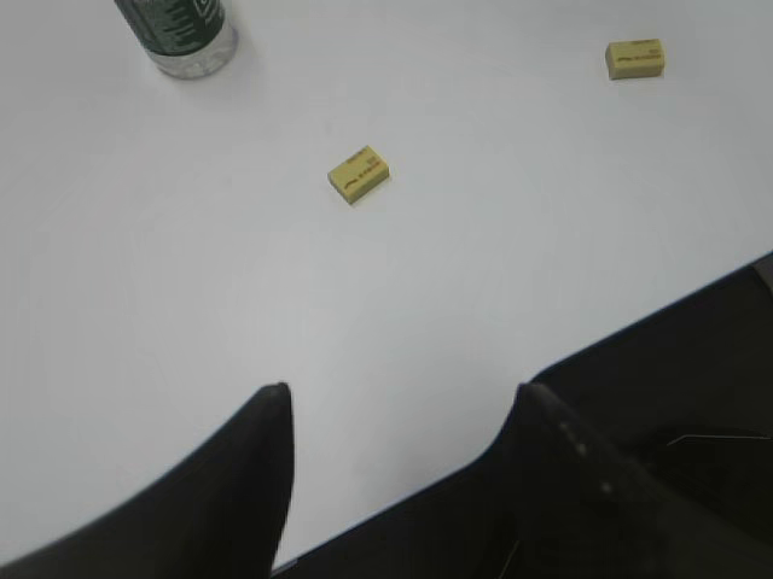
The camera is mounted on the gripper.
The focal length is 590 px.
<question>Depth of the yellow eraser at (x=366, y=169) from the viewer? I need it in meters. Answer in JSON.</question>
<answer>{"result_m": 0.357}</answer>
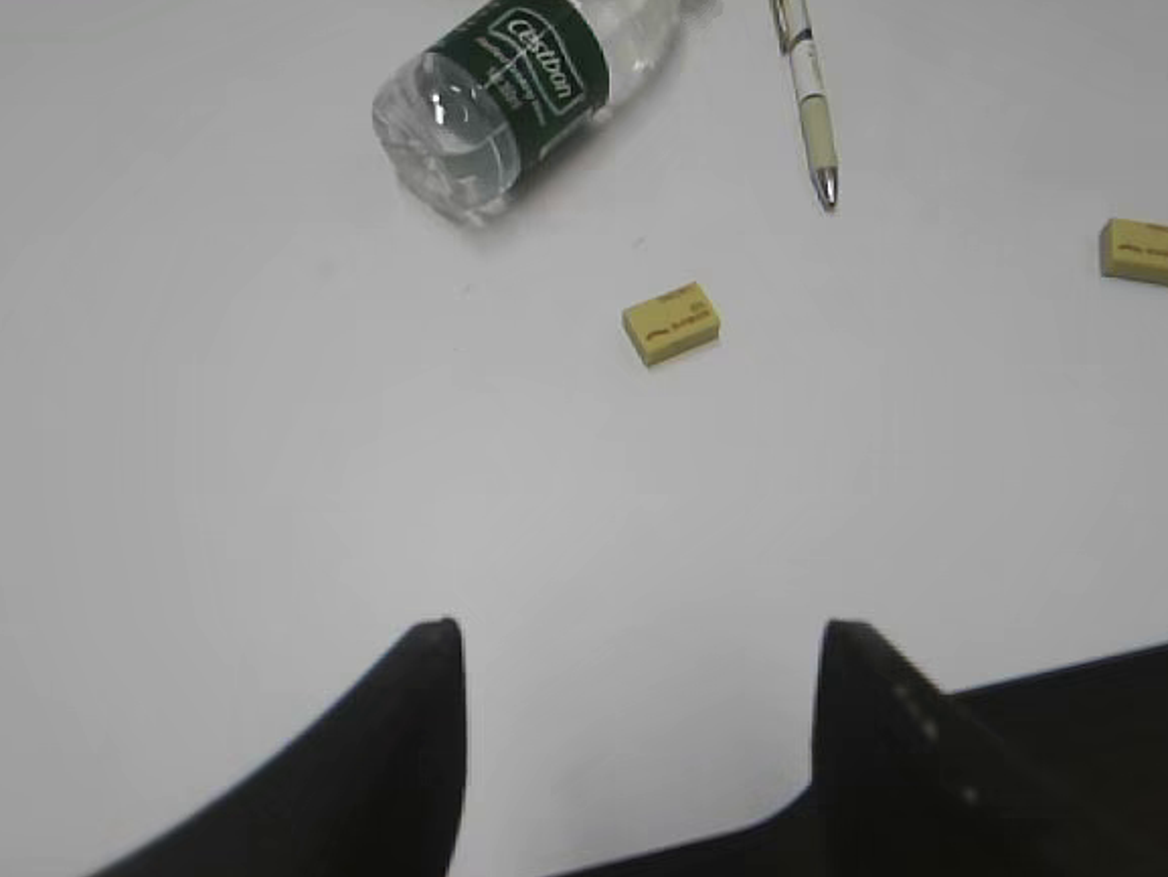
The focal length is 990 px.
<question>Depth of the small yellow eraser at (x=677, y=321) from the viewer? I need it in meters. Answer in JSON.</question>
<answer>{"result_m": 0.373}</answer>
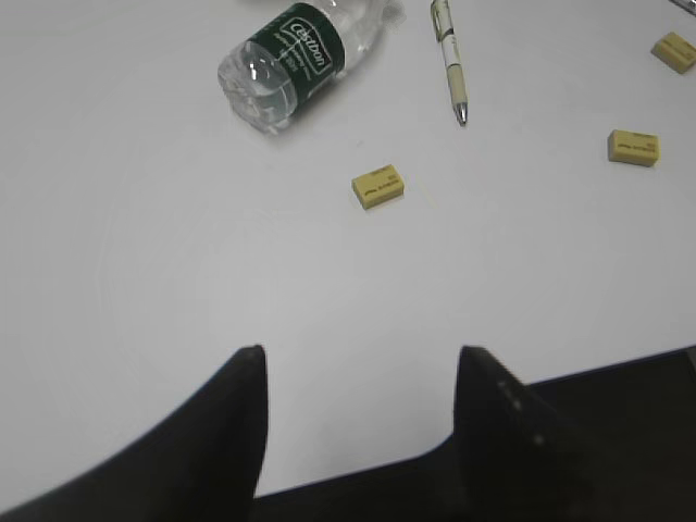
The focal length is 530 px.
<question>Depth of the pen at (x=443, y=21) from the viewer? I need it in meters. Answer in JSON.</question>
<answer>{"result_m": 0.450}</answer>
